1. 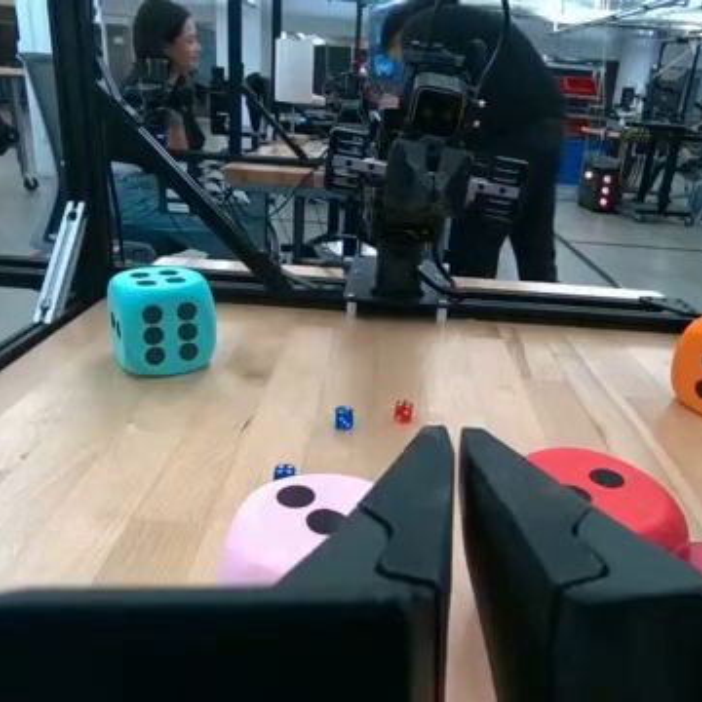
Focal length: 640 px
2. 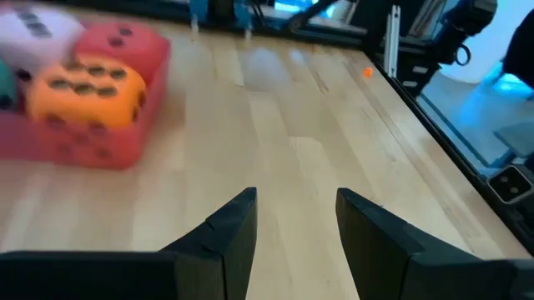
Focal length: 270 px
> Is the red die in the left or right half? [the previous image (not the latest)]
Right
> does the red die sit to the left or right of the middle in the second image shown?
Left
